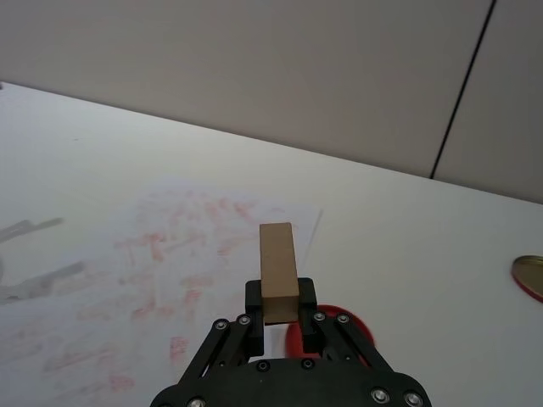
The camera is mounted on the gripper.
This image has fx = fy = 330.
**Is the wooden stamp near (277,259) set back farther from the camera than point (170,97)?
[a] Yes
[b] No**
[b]

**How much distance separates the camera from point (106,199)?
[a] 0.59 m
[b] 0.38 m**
[b]

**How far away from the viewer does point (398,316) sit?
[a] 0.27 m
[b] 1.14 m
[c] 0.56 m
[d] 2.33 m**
[a]

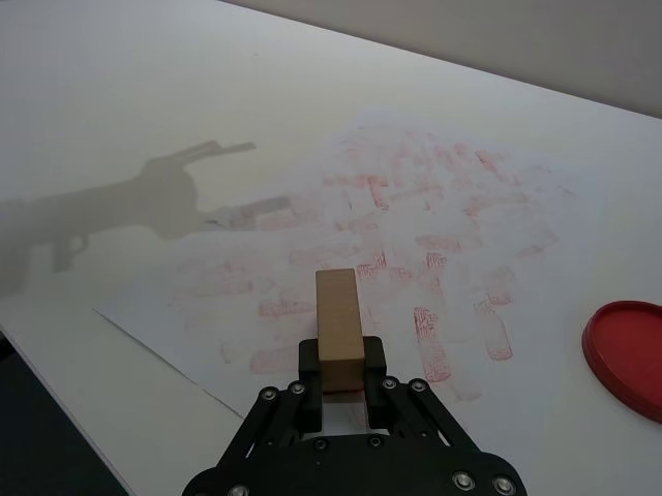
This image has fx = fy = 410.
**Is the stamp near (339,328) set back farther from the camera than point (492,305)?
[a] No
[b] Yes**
[a]

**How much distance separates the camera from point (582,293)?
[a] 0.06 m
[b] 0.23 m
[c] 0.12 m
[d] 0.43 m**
[b]

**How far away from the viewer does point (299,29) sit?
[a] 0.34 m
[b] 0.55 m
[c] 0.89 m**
[b]

